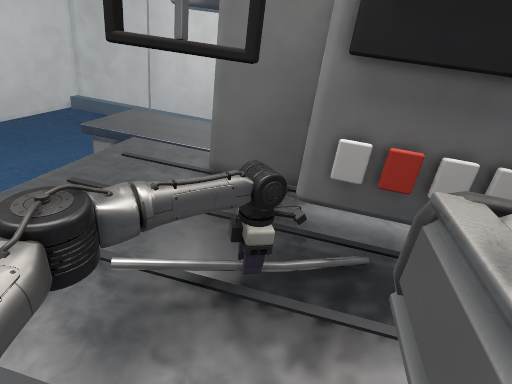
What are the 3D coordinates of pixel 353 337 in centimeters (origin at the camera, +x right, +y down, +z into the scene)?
(17.4, 25.9, 56.0)

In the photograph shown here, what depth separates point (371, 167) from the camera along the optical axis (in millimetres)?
605

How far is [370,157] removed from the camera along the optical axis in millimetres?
598

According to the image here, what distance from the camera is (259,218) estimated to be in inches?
22.47

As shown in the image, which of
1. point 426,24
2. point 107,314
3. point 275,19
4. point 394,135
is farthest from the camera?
point 275,19

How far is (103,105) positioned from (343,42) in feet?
16.421

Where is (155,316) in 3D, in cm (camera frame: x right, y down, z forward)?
(-17.5, 21.7, 54.7)

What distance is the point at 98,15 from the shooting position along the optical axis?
447.8cm

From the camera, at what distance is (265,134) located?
1081 millimetres

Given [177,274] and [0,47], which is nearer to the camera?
[177,274]

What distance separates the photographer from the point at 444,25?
1.548 ft

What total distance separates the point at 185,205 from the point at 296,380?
31.3 centimetres

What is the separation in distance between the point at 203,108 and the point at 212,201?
174.00 inches

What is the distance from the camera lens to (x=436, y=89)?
52.9cm

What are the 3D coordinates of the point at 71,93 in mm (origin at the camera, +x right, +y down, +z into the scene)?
(-2882, -1539, 4909)

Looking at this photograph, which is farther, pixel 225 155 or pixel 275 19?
pixel 225 155

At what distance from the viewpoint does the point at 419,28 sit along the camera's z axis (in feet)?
1.575

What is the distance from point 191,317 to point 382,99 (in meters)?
0.511

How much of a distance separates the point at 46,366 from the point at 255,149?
2.720 feet

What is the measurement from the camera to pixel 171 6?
421.0 centimetres

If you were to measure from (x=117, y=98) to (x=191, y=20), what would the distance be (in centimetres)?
170.3

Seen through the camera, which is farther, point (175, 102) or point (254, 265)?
point (175, 102)

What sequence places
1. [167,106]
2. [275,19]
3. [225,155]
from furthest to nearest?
[167,106] → [225,155] → [275,19]
